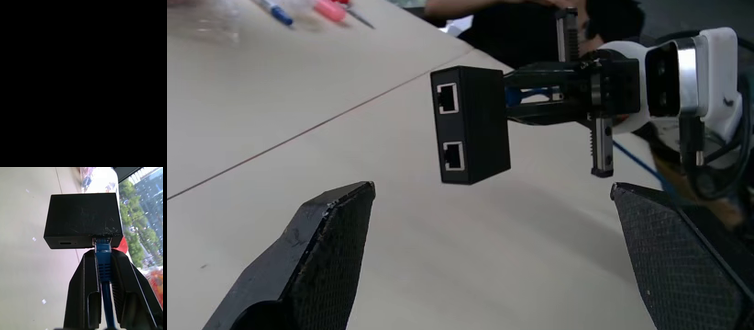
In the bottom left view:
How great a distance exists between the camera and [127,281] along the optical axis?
6.2 centimetres

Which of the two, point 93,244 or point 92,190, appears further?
point 92,190

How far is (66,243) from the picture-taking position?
0.099 meters

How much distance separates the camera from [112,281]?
0.080 m

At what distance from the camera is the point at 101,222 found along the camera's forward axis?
0.097m

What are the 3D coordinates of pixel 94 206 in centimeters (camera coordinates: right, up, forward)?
(1.0, 3.3, 10.4)

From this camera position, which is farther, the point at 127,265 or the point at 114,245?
the point at 114,245

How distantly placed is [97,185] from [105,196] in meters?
0.361

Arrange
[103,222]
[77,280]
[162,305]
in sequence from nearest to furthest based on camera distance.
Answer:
[77,280] → [103,222] → [162,305]

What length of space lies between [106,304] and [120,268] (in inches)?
0.96

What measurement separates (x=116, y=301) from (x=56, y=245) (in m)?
0.058

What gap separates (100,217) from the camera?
99 millimetres

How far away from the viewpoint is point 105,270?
82mm

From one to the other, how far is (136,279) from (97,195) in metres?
0.077

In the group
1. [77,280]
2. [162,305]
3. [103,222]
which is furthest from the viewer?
[162,305]

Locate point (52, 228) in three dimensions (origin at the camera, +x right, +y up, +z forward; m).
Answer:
(-0.021, 0.015, 0.096)

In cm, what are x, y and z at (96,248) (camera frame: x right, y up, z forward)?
(1.0, 0.0, 9.0)

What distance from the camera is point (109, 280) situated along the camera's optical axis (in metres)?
0.080

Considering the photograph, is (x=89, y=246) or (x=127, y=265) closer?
(x=127, y=265)

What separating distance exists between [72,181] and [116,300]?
16.77 inches

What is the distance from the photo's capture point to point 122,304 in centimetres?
6.3

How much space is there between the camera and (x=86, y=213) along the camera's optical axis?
0.331 feet
